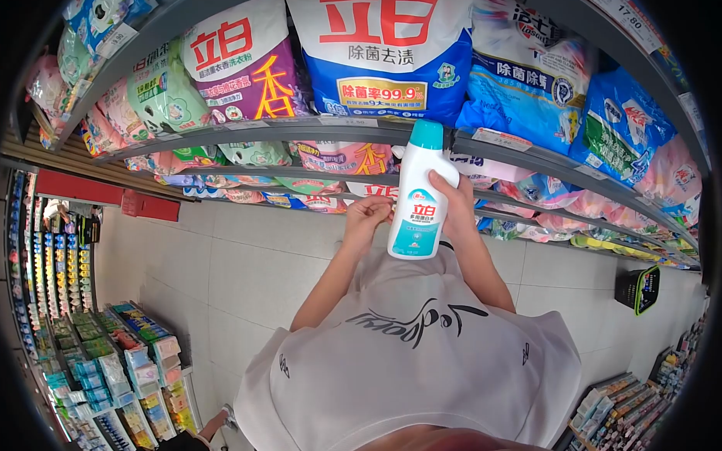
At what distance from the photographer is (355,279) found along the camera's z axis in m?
0.574

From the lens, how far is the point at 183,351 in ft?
5.935

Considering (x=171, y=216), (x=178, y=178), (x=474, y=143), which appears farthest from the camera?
(x=171, y=216)

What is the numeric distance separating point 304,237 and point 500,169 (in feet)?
4.563

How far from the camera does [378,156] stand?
0.588 meters

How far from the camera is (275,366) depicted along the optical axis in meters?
0.229

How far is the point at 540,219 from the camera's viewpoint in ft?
2.894

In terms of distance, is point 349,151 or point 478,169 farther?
point 349,151

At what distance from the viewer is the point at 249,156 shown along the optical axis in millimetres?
684

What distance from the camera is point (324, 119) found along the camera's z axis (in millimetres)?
374

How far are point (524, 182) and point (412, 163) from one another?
405mm

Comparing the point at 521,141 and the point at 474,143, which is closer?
the point at 521,141

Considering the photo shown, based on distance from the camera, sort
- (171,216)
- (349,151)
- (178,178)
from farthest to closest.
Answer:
(171,216)
(178,178)
(349,151)

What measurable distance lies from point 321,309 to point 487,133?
0.438 m

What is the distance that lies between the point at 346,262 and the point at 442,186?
0.227 meters

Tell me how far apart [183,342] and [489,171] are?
2939 mm

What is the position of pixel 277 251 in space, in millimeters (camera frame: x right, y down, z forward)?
(-631, 192, 1719)

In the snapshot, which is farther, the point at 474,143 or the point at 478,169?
the point at 478,169

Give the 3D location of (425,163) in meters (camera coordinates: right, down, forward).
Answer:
(0.094, -0.090, 0.327)

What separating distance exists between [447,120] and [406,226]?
7.35 inches

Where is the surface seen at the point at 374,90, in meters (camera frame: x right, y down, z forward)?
(0.018, -0.178, 0.277)

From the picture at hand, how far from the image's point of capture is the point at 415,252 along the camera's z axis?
42.2cm

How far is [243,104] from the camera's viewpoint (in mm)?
346
